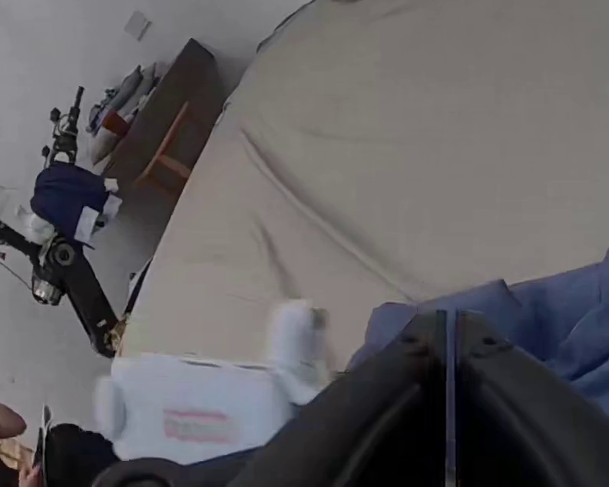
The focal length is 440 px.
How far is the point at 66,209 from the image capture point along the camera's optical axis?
4.872 ft

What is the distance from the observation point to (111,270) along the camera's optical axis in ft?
7.071

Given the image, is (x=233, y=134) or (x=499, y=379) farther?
(x=233, y=134)

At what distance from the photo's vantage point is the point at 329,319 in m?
0.492

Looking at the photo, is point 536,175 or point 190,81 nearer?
point 536,175

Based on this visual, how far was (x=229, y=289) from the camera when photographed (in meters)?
0.745

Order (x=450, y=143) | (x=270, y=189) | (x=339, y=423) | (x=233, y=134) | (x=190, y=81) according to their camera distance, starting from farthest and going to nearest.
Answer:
(x=190, y=81)
(x=233, y=134)
(x=270, y=189)
(x=450, y=143)
(x=339, y=423)

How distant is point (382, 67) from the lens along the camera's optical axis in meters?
0.684

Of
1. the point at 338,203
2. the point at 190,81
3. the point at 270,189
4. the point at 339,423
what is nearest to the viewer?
the point at 339,423

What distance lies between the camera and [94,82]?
2.363m

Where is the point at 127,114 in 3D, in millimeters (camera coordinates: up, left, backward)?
(511, 810, -1836)

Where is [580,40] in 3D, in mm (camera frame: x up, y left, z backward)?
(203, -276, -347)

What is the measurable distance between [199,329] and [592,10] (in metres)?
0.767

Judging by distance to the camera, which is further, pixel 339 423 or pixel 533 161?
pixel 533 161

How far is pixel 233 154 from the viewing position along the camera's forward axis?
44.49 inches

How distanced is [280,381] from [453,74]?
1.468 feet

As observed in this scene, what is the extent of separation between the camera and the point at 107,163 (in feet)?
5.864

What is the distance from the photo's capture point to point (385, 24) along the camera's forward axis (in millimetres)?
773

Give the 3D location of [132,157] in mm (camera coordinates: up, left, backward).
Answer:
(300, 696, -1675)

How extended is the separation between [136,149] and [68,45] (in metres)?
1.095

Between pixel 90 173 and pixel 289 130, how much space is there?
3.398 feet

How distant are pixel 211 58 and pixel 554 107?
1.828 metres

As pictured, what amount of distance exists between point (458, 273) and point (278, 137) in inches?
24.62
